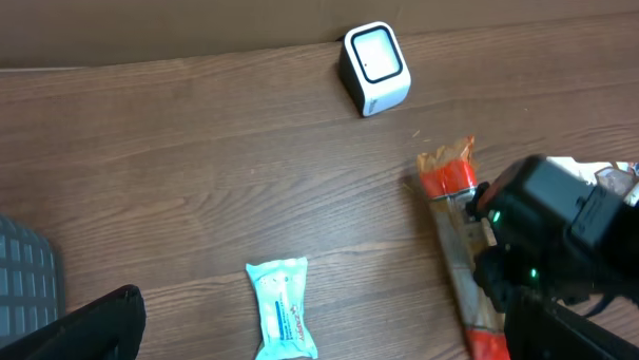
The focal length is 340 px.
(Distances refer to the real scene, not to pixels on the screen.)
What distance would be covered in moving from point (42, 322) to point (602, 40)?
1.09m

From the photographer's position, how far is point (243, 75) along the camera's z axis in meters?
0.60

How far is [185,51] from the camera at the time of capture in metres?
0.59

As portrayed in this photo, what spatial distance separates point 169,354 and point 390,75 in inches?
20.26

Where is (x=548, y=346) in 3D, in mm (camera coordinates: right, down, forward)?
(49, 35, 71)

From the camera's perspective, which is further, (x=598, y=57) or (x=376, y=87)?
(x=598, y=57)

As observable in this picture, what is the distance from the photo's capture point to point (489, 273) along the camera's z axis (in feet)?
1.15

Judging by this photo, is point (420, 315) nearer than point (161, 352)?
No

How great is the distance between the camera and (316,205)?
1.748ft

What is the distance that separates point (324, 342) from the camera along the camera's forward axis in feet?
1.53

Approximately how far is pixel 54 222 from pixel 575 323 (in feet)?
1.96

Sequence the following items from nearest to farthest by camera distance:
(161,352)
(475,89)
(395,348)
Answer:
(161,352), (395,348), (475,89)

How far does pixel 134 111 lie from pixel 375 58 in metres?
0.40

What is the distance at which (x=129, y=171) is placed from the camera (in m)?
0.52

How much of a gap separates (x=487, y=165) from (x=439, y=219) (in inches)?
7.32

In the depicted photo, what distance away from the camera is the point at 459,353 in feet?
1.58

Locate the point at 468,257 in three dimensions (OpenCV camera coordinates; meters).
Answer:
(0.199, 0.103, 0.453)

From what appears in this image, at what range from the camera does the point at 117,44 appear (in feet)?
1.84

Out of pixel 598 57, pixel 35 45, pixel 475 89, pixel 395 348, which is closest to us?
pixel 395 348

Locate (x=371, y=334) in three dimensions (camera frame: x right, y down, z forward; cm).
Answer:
(7.3, 21.6, 47.7)

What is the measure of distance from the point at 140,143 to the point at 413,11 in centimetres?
52.5

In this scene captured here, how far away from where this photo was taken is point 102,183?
508 millimetres

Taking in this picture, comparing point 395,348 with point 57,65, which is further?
point 57,65
